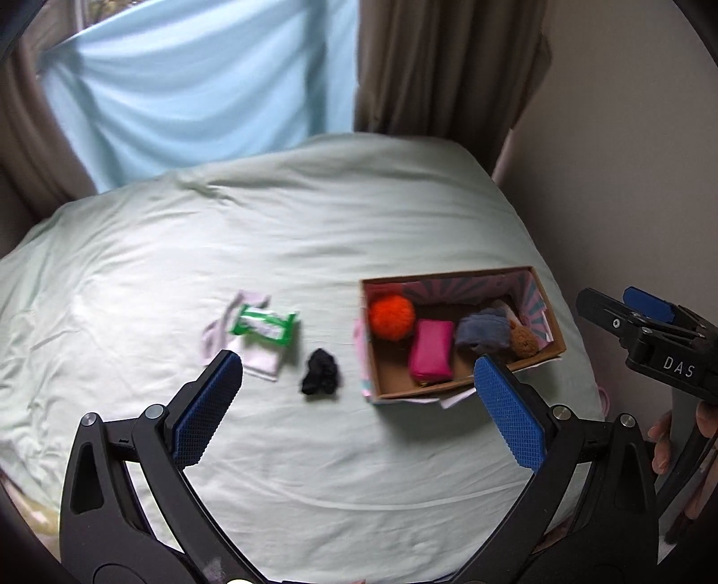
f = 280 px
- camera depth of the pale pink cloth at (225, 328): 0.422 m.
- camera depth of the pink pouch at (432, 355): 0.375 m.
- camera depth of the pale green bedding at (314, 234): 0.542 m.
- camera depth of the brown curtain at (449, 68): 0.584 m.
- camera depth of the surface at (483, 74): 0.599 m.
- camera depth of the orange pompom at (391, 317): 0.376 m.
